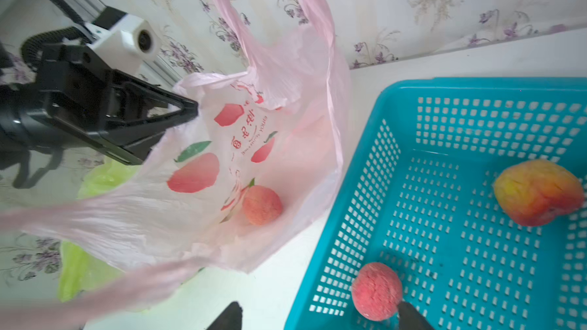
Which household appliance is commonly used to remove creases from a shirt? A clothes iron
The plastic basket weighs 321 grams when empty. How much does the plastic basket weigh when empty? The plastic basket weighs 321 grams when empty.
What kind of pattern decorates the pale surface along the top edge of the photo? It has a floral pattern with purplish flowers and thin stems.
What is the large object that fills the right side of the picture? It is a teal plastic basket with small holes in it.
How far would my fingertips travel in a straight line to get to the yellow-red fruit at (538, 191)? (Unit: centimeters) Roughly is fine. Approximately 27 cm
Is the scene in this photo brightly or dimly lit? Brightly.
